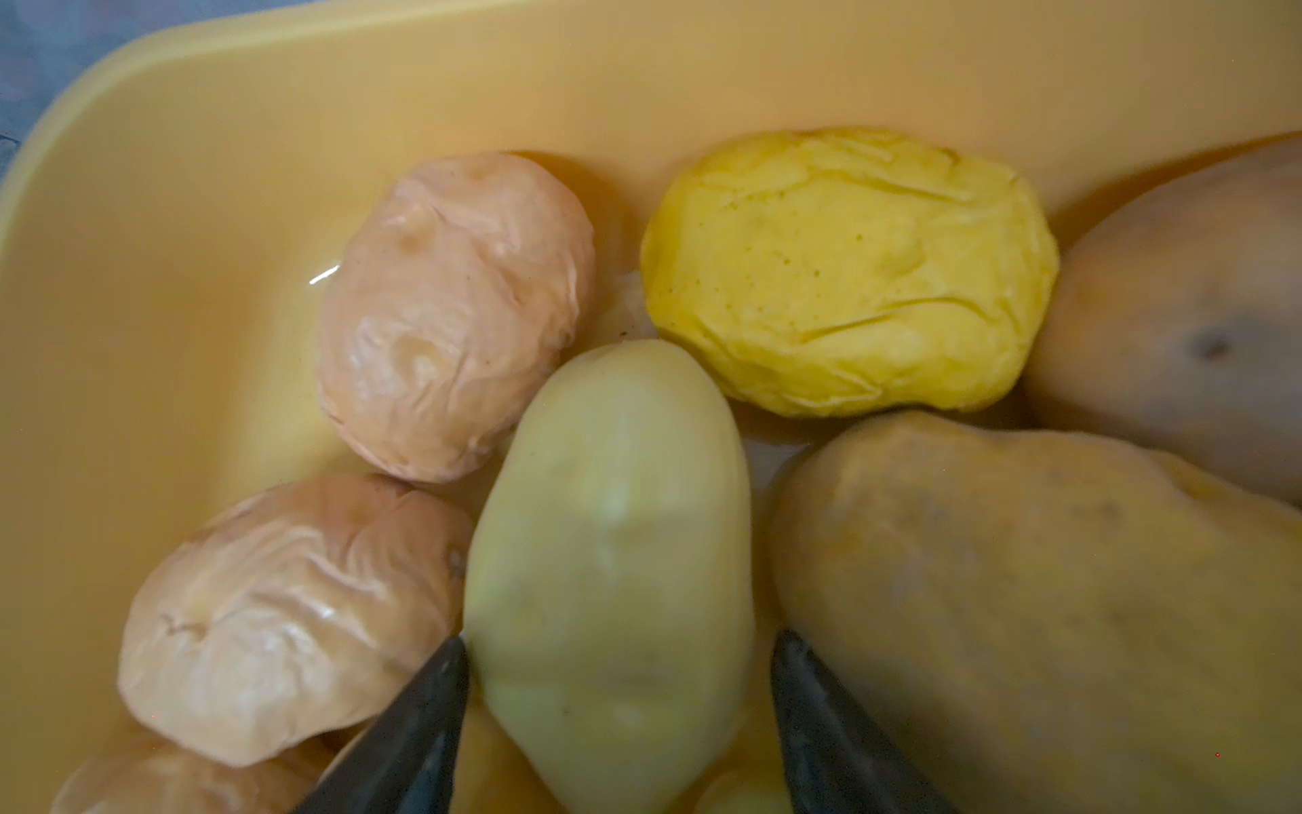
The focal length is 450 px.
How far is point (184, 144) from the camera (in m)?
0.113
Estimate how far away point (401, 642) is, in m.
0.102
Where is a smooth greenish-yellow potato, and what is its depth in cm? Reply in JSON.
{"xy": [605, 493], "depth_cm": 8.1}
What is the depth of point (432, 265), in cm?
9.9
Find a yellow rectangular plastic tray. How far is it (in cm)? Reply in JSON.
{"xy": [140, 283], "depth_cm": 12.0}
